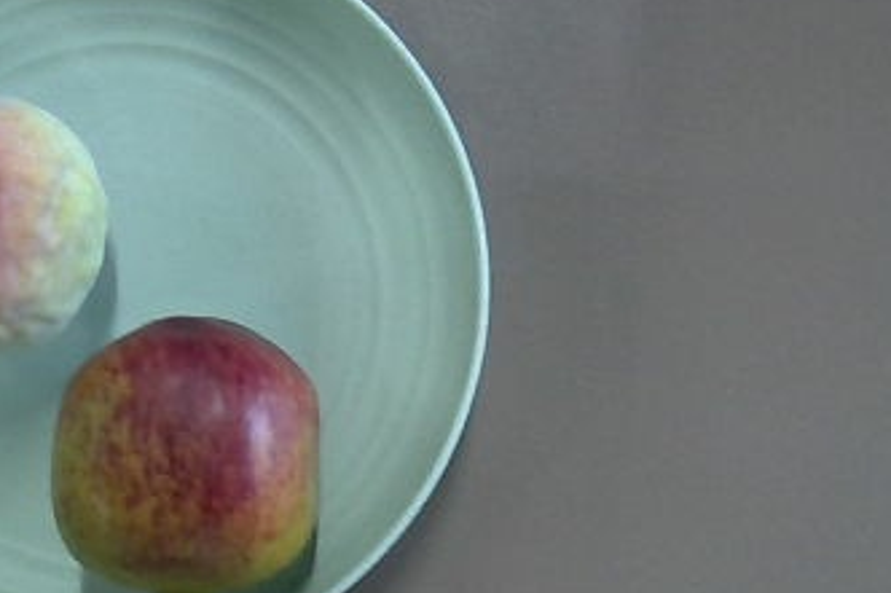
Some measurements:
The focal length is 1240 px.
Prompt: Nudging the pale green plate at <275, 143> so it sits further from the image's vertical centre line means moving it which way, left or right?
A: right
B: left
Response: B

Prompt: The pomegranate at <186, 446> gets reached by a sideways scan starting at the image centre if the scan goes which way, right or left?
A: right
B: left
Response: B

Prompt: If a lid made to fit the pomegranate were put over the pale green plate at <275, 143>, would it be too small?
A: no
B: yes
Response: B

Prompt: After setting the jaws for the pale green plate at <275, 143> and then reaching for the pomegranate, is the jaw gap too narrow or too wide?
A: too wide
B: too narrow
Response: A

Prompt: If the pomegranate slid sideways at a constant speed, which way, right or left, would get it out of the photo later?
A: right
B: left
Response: A

